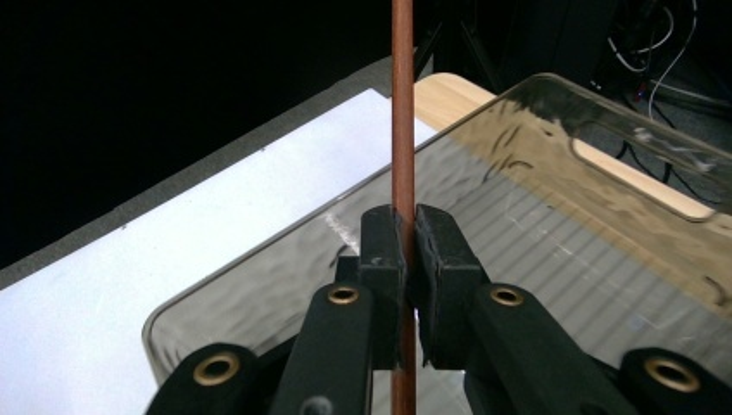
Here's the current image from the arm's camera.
Of the spot at pixel (90, 355) and the spot at pixel (290, 114), the one with the larger depth is the spot at pixel (290, 114).
As for the spot at pixel (321, 90) and the spot at pixel (456, 279), the farther away is the spot at pixel (321, 90).
The nearer to the camera, of the spot at pixel (551, 178) and the spot at pixel (387, 261), is the spot at pixel (387, 261).
From the viewpoint of this photo, the spot at pixel (675, 102) is 1.200 m away.
The real-world distance between the spot at pixel (321, 90) and the spot at pixel (290, 114) is approximately 0.131 m.
